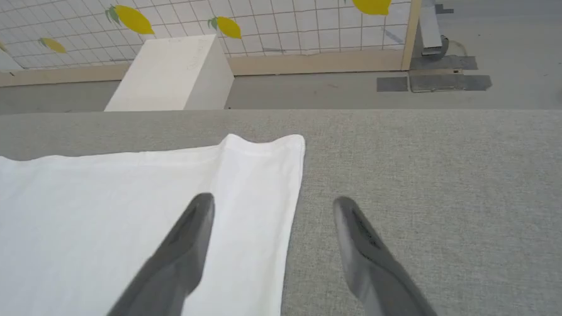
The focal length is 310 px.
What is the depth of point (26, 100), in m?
1.14
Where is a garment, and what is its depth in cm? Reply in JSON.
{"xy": [65, 224], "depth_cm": 28.1}
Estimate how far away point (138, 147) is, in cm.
32.6
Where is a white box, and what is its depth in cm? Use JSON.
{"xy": [177, 79], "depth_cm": 72.4}
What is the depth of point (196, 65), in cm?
73.5
